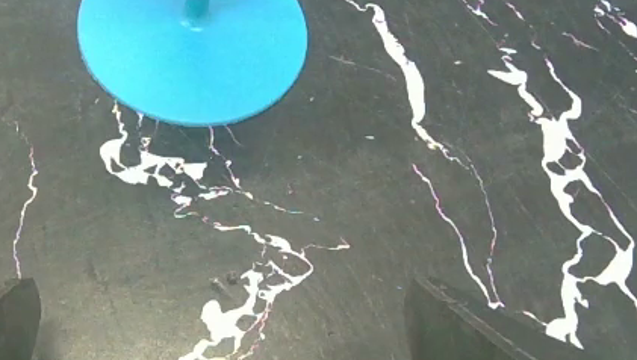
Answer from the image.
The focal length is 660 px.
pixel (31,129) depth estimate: 18.5 centimetres.
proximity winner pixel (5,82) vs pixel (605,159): Pixel (5,82).
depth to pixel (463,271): 19.9 centimetres.
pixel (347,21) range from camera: 23.2 centimetres.
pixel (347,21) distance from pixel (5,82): 11.5 centimetres.
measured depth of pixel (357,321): 18.4 centimetres.
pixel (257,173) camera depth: 19.6 centimetres.
